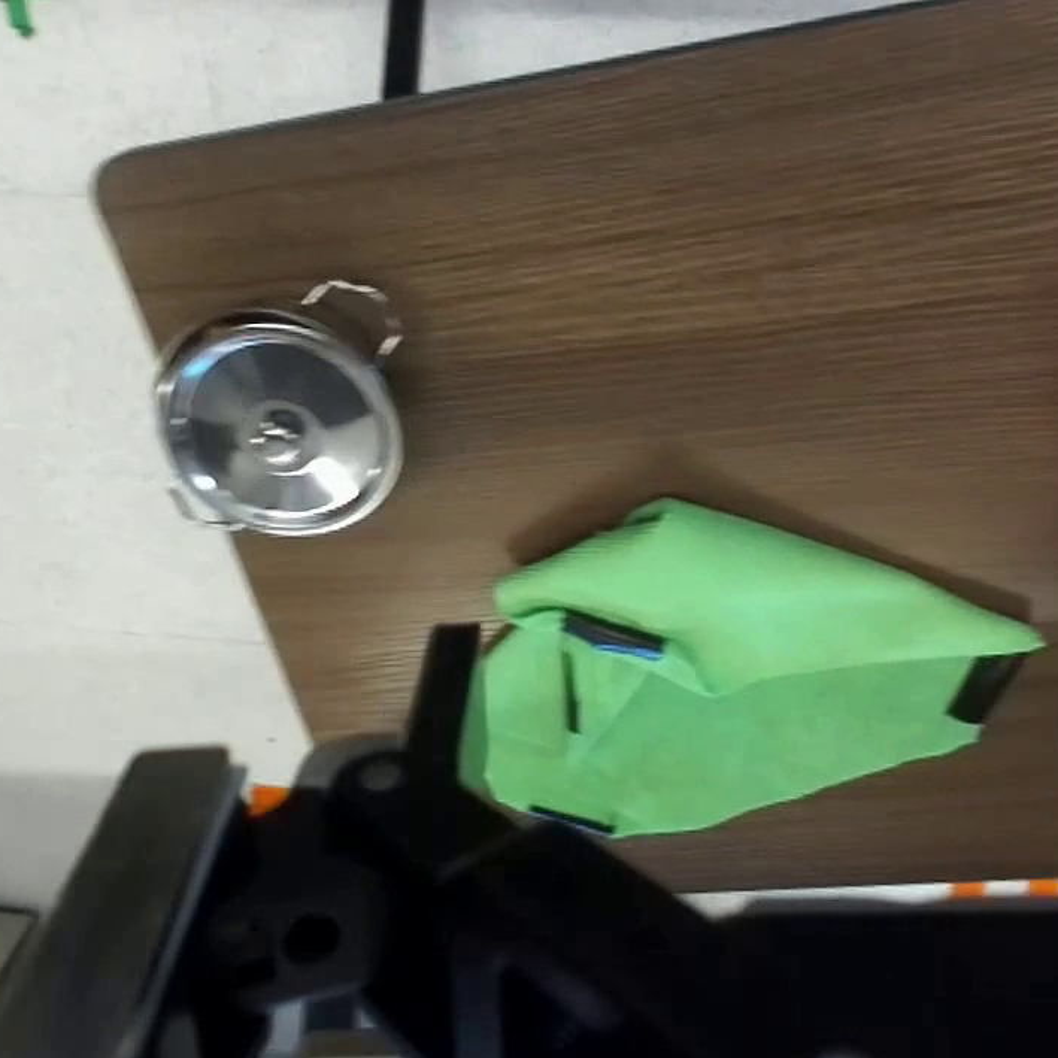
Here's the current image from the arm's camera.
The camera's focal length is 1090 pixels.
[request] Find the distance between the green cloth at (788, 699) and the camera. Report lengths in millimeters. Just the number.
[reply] 561
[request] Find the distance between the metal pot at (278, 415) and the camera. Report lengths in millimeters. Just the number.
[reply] 463
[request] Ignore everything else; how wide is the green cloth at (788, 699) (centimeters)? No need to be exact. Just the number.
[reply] 24
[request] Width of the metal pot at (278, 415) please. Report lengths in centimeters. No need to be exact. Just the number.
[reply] 10
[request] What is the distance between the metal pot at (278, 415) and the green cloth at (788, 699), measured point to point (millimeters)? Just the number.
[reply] 285
